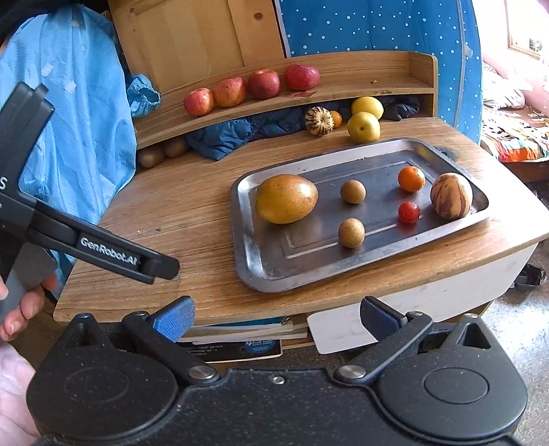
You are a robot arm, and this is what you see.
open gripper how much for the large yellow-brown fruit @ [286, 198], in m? Close to 0.065 m.
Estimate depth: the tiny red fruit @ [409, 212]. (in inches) 9.4 in.
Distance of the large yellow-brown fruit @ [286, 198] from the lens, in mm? The large yellow-brown fruit @ [286, 198] sits about 253 mm away.
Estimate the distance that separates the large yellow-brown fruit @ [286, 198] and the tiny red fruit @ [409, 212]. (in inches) 5.0 in
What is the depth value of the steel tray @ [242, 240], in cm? Close to 25.8 cm.
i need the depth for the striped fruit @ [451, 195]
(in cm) The depth is 21.3 cm.
